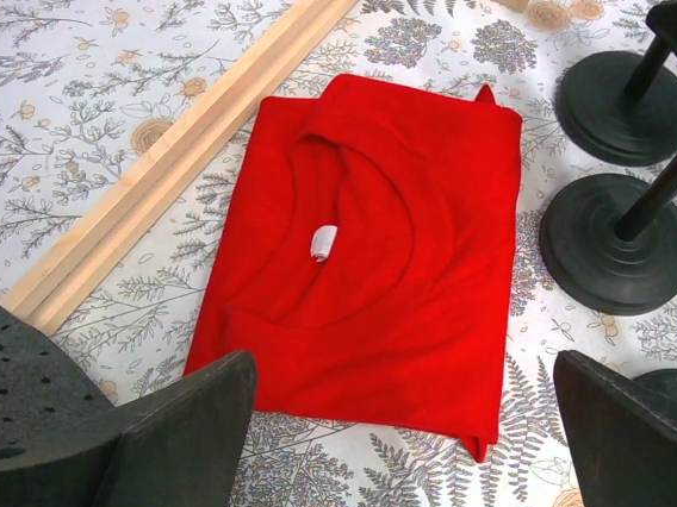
For a 10 cm opening, is the red shirt narrow enough? Yes or no?
Answer: no
How far away does the red shirt sit from the point where this was shot? Use a full sentence.
Answer: Seen from the camera, the red shirt lies at a depth of 36.1 cm.
